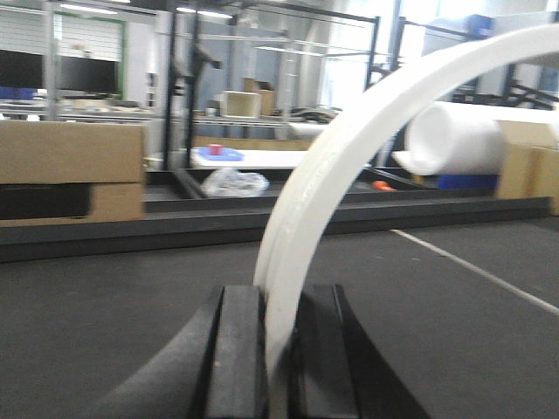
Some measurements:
camera-to-point (430, 287) distance - 94.0 cm
how much farther point (510, 154) is than point (392, 398) - 146.7 cm
point (191, 310) camera distance - 76.9 cm
point (31, 208) camera depth - 92.1 cm
lens-to-point (311, 207) distance - 10.4 cm
